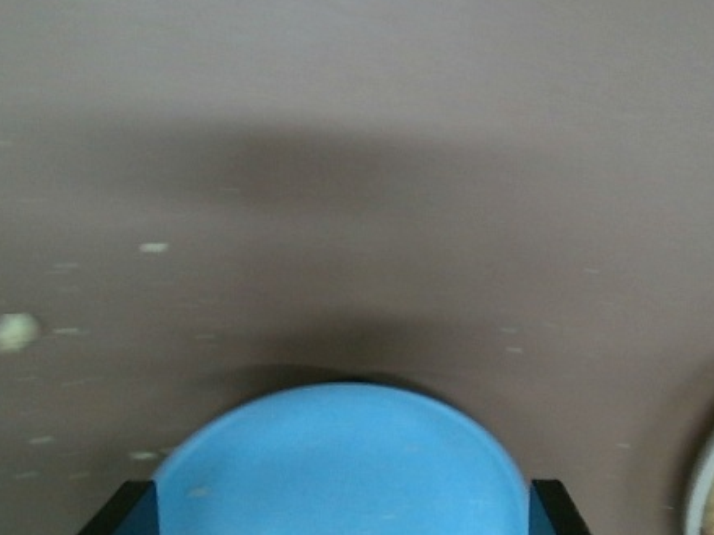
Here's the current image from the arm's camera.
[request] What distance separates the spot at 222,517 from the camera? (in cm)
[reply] 33 cm
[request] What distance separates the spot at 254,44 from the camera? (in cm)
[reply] 27 cm
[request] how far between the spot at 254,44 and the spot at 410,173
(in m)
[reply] 0.09 m
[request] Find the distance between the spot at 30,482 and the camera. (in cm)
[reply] 32 cm
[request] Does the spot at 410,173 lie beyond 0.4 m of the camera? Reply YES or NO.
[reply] NO
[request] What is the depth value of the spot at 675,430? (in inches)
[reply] 14 in
